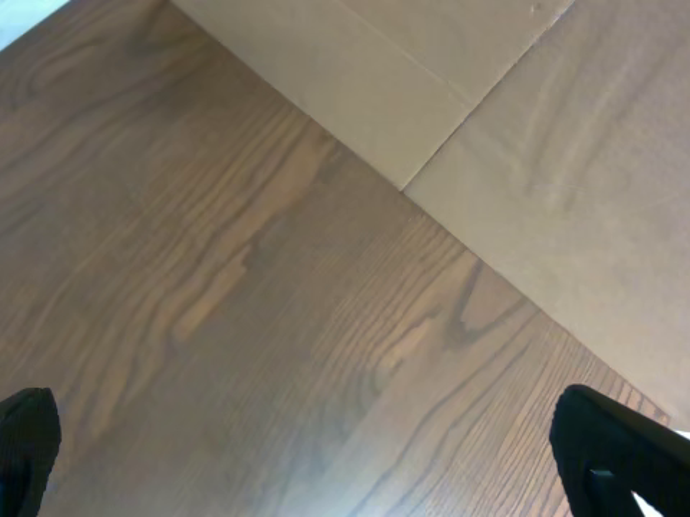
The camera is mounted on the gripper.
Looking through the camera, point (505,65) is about 0.313 meters away.
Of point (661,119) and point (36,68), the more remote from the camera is point (36,68).
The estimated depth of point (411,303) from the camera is 0.497 meters.
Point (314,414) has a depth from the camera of 0.448 meters.
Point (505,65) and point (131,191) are 0.360 meters apart.
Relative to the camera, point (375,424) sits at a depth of 0.459 meters.
